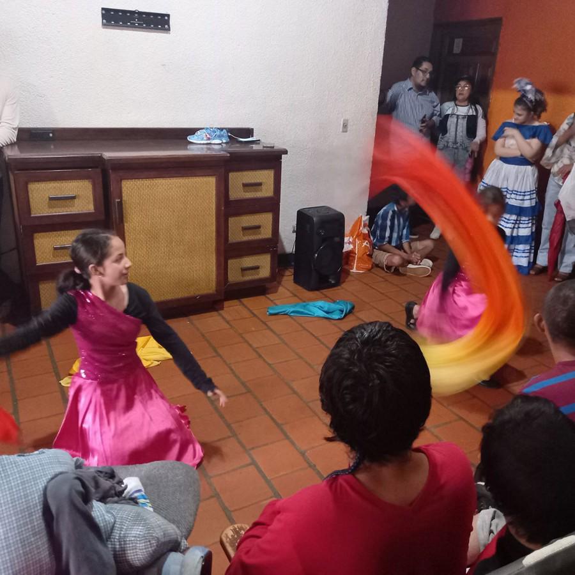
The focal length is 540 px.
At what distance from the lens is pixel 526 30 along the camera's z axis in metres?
5.09

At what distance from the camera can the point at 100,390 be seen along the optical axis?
212 centimetres

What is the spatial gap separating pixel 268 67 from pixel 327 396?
148 inches

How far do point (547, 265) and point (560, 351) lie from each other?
364 cm

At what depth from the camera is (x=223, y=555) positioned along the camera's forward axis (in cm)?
187

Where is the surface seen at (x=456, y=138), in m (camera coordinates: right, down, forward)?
(1.72, -1.52, 5.48)

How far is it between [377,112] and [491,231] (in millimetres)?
3162

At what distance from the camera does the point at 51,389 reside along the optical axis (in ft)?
9.06

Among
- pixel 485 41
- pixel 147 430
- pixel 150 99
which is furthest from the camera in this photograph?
pixel 485 41

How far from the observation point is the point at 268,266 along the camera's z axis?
13.3ft

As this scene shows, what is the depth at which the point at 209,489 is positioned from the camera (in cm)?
214

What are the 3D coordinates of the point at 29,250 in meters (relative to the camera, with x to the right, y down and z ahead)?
(-1.51, -0.22, 3.14)

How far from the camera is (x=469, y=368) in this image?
2467 mm

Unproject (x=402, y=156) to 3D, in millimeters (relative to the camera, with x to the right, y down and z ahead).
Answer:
(597, -679, 2777)

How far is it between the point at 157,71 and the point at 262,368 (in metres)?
2.24

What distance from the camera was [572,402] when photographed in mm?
1407

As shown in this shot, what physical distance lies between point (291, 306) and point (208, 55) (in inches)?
76.1

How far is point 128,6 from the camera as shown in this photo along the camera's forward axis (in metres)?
3.54

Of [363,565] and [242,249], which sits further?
[242,249]

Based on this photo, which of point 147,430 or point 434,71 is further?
point 434,71

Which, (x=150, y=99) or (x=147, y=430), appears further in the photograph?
(x=150, y=99)

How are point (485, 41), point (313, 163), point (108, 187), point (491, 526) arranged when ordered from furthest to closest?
1. point (485, 41)
2. point (313, 163)
3. point (108, 187)
4. point (491, 526)

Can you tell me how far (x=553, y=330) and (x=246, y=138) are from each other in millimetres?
2983
